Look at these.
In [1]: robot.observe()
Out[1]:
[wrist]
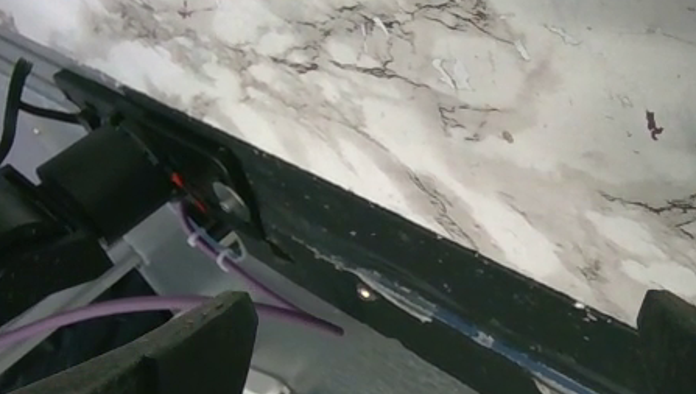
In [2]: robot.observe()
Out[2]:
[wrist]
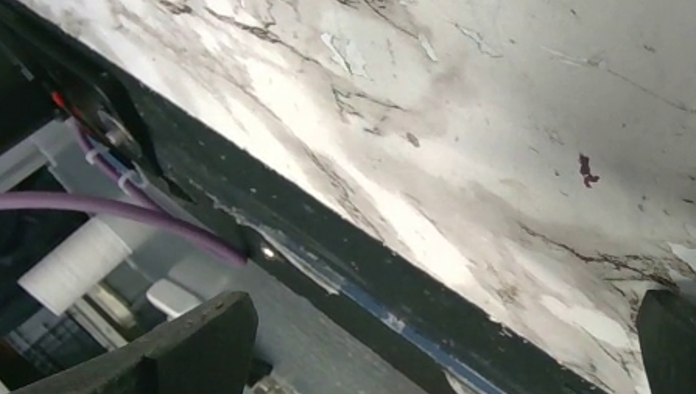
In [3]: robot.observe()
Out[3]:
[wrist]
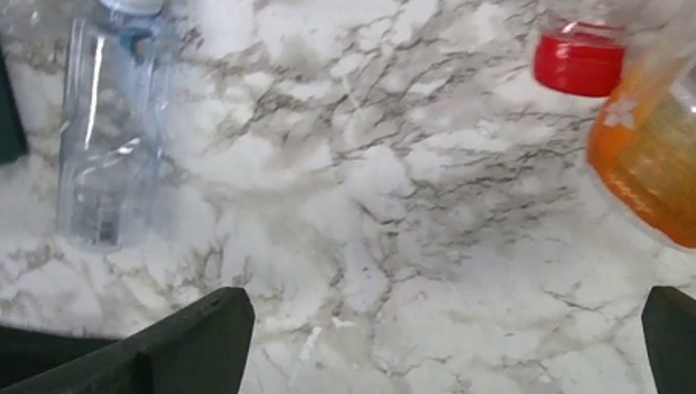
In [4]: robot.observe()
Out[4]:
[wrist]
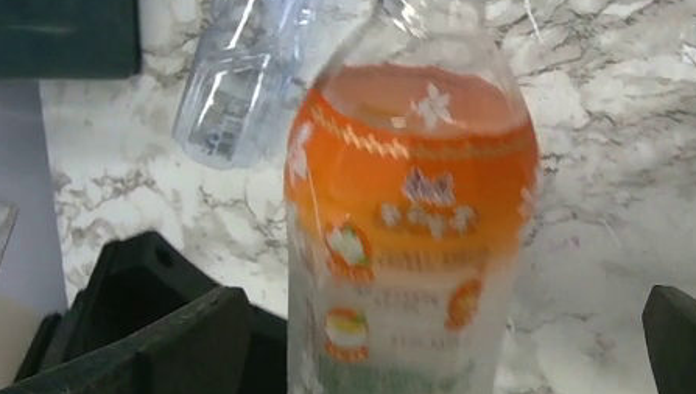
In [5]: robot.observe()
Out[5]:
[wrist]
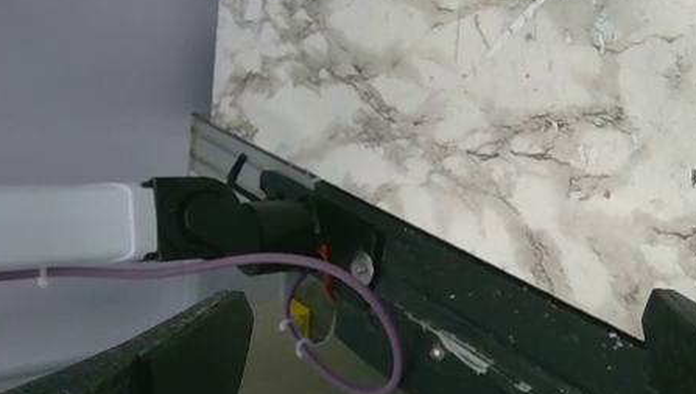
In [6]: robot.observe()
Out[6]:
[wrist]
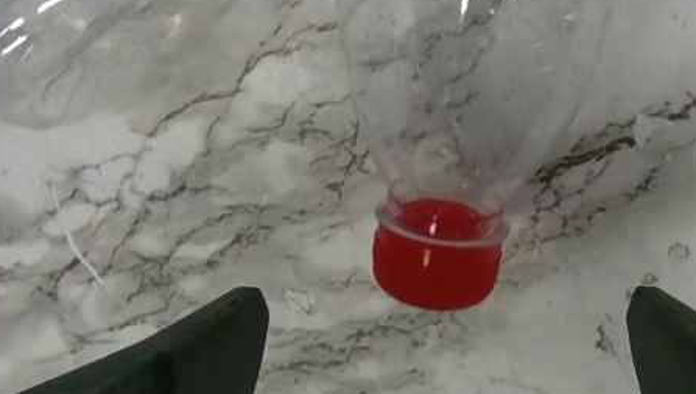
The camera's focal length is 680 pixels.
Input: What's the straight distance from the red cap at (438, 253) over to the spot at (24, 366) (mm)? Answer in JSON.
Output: {"value_mm": 200}
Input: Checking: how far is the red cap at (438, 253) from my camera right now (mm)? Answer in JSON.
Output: {"value_mm": 154}
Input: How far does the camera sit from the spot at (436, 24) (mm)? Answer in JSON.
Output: {"value_mm": 184}
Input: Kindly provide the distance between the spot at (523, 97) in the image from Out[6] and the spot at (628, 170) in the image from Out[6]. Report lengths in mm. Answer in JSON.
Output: {"value_mm": 35}
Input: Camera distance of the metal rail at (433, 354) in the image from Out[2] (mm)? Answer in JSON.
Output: {"value_mm": 279}
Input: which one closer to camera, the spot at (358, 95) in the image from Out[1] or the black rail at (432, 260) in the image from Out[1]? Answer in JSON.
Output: {"value": "spot at (358, 95) in the image from Out[1]"}
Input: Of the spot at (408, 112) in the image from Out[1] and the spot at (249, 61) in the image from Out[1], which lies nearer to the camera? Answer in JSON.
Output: {"value": "spot at (408, 112) in the image from Out[1]"}
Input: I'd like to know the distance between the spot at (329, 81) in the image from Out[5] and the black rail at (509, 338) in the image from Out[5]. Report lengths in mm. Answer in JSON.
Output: {"value_mm": 279}
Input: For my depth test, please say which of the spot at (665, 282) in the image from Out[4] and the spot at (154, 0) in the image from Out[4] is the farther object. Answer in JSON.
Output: {"value": "spot at (154, 0) in the image from Out[4]"}
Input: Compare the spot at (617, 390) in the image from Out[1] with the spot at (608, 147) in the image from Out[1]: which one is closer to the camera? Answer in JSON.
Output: {"value": "spot at (608, 147) in the image from Out[1]"}
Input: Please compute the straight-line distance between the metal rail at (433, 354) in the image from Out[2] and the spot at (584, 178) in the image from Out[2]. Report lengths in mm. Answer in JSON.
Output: {"value_mm": 166}
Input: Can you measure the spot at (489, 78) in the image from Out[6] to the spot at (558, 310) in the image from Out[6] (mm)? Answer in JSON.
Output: {"value_mm": 73}
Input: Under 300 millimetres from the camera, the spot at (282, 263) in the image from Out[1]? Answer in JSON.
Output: {"value": false}
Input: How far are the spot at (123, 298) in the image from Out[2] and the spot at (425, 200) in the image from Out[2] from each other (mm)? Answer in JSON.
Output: {"value_mm": 2366}
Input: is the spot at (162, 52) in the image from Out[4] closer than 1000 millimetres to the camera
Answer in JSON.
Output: {"value": true}
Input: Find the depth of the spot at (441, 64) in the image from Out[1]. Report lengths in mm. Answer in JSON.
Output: {"value_mm": 210}
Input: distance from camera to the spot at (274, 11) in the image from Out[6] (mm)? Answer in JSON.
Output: {"value_mm": 200}
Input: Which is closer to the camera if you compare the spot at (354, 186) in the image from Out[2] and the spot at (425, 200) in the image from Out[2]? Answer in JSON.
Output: {"value": "spot at (425, 200) in the image from Out[2]"}
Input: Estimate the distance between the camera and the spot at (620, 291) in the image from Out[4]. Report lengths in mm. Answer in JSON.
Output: {"value_mm": 294}
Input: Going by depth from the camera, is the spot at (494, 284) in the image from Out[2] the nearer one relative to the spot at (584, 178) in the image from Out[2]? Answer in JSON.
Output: {"value": false}
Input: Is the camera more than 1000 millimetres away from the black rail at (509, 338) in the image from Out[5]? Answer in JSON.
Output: {"value": false}
